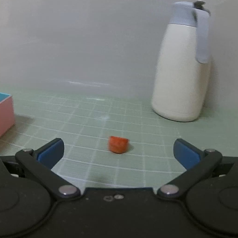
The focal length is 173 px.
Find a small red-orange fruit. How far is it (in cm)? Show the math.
Pixel: (118, 144)
Endpoints: (107, 143), (128, 147)
Size in the image = √((128 - 107)² + (147 - 143)²) = 21 px
Real size ≈ 3.1 cm
Depth = focal length · real size / size in the image = 173 · 3.1 / 21 = 25.5 cm
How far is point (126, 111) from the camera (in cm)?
39.7
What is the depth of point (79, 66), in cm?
49.5
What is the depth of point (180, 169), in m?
0.23
